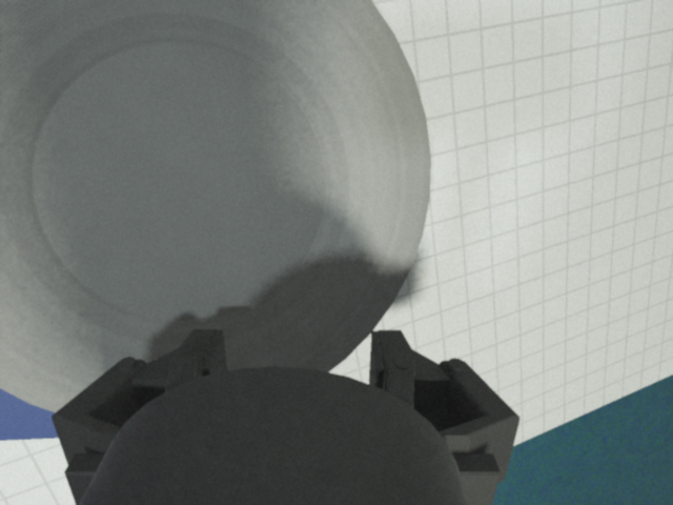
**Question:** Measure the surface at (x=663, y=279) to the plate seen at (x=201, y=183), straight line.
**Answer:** approximately 24.8 cm

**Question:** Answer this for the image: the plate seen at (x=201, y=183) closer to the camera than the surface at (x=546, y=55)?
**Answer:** yes

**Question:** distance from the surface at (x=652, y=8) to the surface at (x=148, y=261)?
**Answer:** approximately 22.8 cm

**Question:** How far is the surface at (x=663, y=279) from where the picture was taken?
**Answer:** approximately 25.4 cm

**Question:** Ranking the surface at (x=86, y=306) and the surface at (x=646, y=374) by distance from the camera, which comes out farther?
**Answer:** the surface at (x=646, y=374)

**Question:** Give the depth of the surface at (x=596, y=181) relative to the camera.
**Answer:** approximately 21.7 cm

